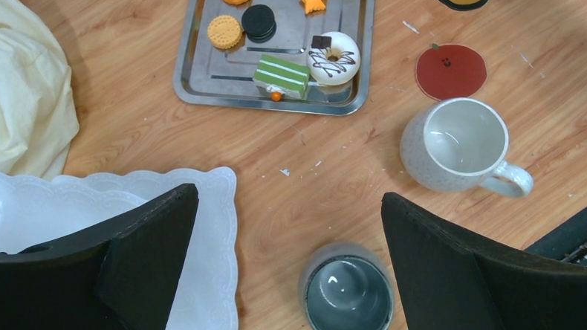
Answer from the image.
(1) If you had to nudge the white mug into the gripper's reach, which direction, left or right, in the camera frame would you nudge it?
Solution: left
(2) Taking the white mug as zero, is the gripper's sideways error toward the camera's right or left?
Solution: left
(3) Taking the top-left corner as the origin, which would have the minimum y pixel coordinate, the thin white handle or the white mug?
Solution: the white mug
